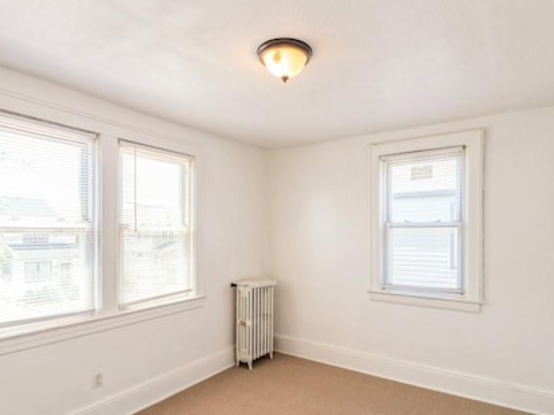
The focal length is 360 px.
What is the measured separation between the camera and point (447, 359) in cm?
329

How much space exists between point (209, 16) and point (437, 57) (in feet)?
4.37

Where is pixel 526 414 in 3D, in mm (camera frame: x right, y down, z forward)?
(2065, 1716, 2819)

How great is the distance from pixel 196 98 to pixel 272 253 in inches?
89.8

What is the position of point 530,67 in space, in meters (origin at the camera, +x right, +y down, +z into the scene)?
(1.60, -0.87, 2.33)

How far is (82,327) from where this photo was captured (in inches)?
104

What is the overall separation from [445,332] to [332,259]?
136 centimetres

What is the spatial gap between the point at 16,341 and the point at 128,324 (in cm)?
81

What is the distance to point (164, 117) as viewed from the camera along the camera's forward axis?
11.0 feet

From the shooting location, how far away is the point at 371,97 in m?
2.84

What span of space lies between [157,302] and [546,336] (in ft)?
11.0

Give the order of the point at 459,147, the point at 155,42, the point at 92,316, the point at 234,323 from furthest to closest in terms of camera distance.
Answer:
1. the point at 234,323
2. the point at 459,147
3. the point at 92,316
4. the point at 155,42

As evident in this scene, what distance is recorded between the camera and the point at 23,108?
2446mm

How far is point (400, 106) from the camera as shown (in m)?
3.05

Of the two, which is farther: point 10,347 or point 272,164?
point 272,164

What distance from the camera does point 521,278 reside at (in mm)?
3024

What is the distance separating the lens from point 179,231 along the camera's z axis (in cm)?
356

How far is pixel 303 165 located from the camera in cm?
437

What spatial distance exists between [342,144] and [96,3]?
2.85 meters

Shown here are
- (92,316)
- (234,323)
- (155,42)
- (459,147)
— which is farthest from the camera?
(234,323)

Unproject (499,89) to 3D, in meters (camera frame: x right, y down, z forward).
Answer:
(1.62, -0.85, 2.68)

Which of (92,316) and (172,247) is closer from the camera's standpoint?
(92,316)

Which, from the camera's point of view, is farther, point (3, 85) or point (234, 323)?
point (234, 323)
